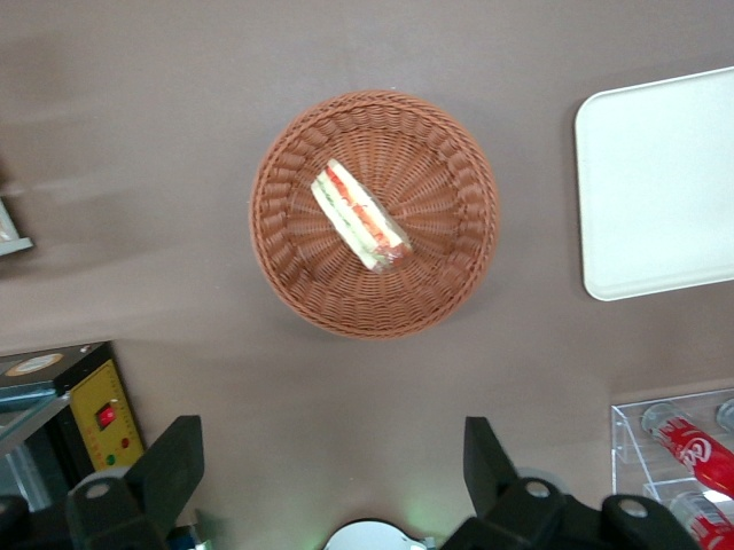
### right of the claw: the basket at (401, 146)?
yep

### What distance along the pointing axis separates the jaws from the basket at (401, 146)? [m]
~0.41 meters

### As seen by the hand camera, should the hand move up or down to line up on the basket at (401, 146)?
up

